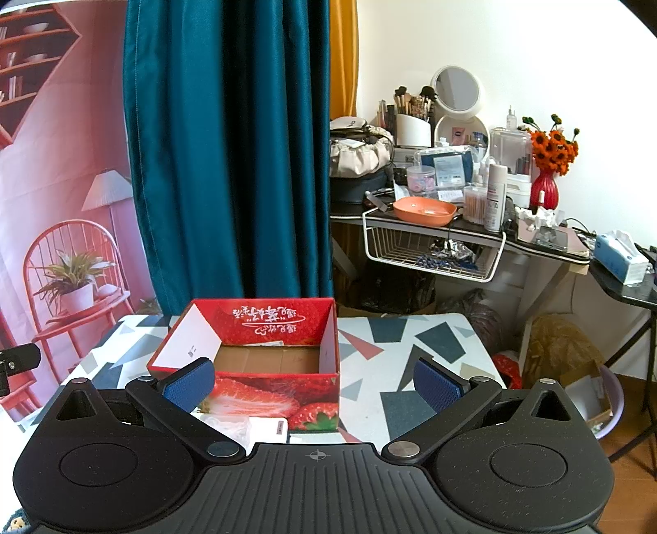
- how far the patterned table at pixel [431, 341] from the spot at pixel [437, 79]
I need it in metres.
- About 0.889m.
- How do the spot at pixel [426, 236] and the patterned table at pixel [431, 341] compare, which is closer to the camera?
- The patterned table at pixel [431, 341].
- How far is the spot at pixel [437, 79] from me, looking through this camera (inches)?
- About 32.8in.
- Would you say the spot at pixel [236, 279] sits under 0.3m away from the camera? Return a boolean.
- False
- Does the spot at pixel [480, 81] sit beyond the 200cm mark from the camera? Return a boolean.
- False
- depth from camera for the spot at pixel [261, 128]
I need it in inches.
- About 22.7in.
